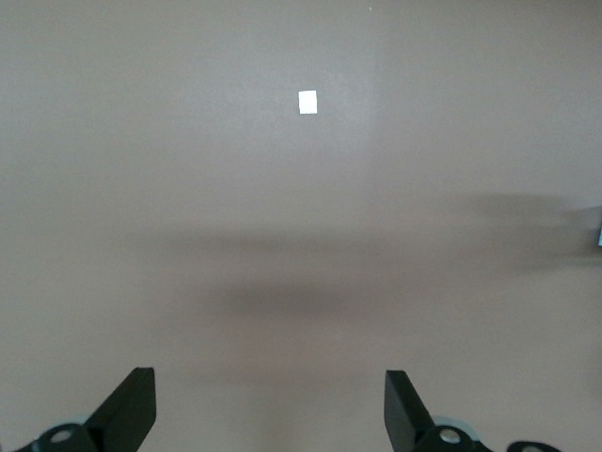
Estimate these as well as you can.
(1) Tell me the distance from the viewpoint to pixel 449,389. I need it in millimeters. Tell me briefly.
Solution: I'd estimate 612 millimetres.
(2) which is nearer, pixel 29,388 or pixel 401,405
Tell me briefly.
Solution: That's pixel 401,405.
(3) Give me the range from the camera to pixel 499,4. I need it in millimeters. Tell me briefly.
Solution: Estimated at 514 millimetres.
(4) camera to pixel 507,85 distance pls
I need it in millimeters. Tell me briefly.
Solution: Somewhere near 533 millimetres.
